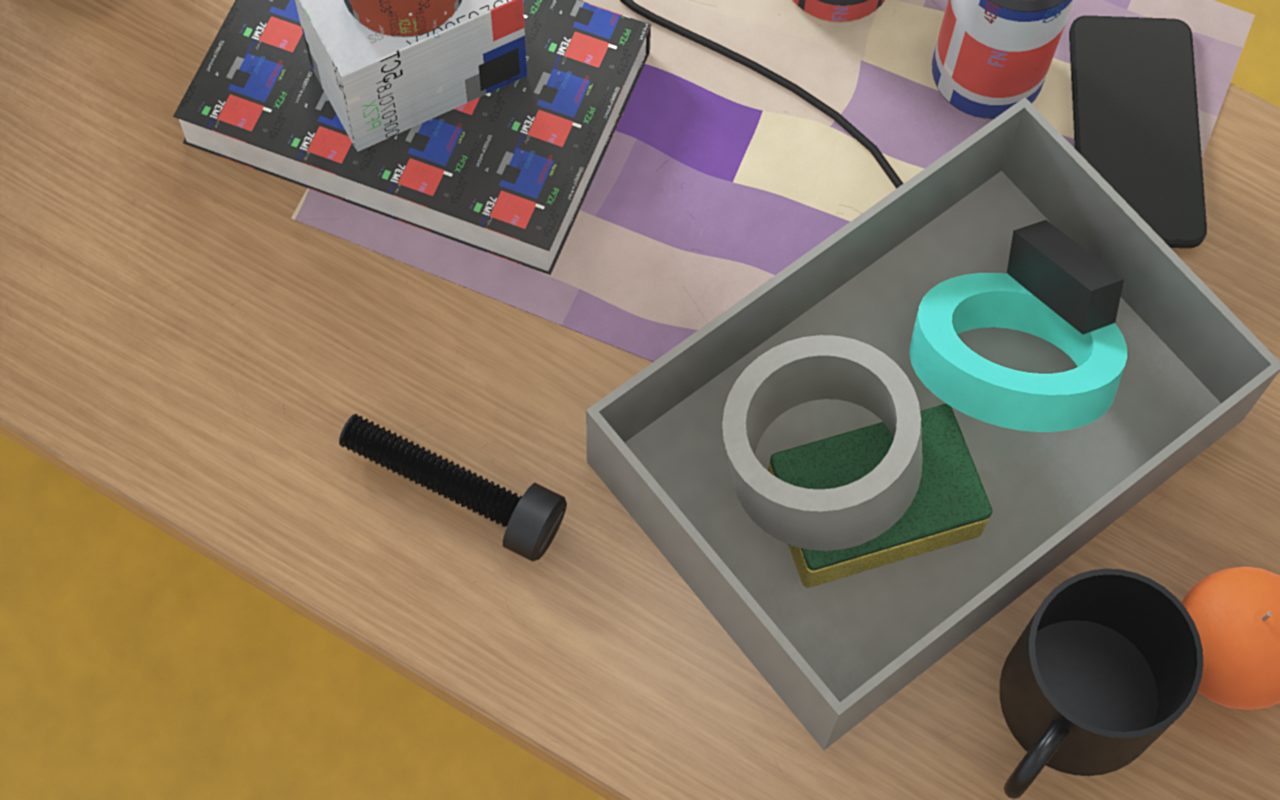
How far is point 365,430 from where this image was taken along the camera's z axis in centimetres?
114.1

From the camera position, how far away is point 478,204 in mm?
1189

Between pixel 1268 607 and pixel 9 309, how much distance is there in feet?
2.264

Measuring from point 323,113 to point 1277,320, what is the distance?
54.6 cm

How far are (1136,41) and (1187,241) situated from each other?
0.430 feet

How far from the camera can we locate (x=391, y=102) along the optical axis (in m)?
1.171

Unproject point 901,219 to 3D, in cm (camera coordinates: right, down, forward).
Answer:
(14.3, -9.9, 118.1)

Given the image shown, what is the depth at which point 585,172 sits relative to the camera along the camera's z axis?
1.211 m

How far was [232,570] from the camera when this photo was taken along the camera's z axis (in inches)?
45.71

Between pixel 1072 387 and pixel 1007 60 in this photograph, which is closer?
pixel 1072 387

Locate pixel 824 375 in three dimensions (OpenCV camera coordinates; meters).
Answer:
(0.096, -0.013, 1.122)

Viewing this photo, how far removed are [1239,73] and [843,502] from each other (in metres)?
1.137

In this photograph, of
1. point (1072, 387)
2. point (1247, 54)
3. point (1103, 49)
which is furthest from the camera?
point (1247, 54)

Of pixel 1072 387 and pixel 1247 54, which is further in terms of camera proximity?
pixel 1247 54

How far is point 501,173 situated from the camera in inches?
47.10

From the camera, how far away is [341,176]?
119.4 cm

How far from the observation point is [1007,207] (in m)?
1.226
